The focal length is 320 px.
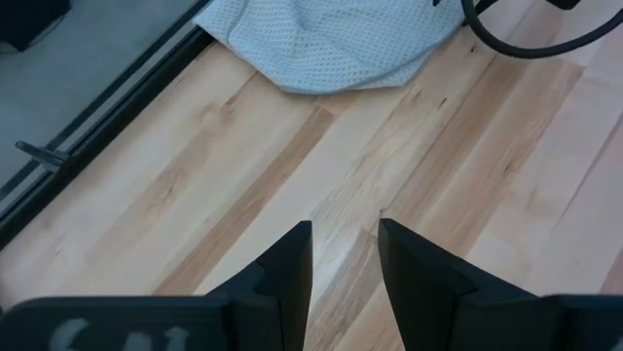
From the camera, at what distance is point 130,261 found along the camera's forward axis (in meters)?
0.322

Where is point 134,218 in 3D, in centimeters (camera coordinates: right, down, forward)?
(-19.6, 4.4, 34.2)

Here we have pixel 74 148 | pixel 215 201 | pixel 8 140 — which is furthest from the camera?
pixel 8 140

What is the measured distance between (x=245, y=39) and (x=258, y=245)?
253 millimetres

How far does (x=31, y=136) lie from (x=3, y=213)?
1853mm

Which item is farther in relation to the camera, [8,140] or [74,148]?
[8,140]

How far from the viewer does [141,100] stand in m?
0.402

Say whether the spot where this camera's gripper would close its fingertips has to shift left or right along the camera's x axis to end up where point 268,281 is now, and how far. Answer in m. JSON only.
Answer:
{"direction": "left", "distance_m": 0.019}

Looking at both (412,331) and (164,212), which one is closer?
(412,331)

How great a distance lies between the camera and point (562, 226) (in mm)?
257

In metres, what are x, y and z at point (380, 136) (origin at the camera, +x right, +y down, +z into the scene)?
(0.067, -0.043, 0.323)

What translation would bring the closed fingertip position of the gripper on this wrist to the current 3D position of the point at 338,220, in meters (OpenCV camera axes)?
(0.012, 0.020, 0.187)

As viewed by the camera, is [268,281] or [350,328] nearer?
[268,281]

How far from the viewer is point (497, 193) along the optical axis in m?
0.277

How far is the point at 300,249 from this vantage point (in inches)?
3.18

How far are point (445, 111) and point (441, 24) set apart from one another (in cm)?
11.9

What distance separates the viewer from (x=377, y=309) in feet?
0.852

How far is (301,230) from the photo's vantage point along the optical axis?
0.314ft

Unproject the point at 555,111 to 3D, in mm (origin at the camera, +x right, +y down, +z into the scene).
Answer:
(229, -64, 296)

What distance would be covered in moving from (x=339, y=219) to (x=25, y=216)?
14.42 inches

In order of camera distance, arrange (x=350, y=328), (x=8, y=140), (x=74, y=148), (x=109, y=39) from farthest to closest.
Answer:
1. (x=109, y=39)
2. (x=8, y=140)
3. (x=74, y=148)
4. (x=350, y=328)

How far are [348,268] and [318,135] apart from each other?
14.2 centimetres

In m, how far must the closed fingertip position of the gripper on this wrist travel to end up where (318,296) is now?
0.183

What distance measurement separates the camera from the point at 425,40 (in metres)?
0.360

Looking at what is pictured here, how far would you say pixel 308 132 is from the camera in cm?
34.3

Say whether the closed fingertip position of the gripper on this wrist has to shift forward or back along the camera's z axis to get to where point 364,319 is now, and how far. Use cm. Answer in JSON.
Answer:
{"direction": "forward", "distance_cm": 14.9}
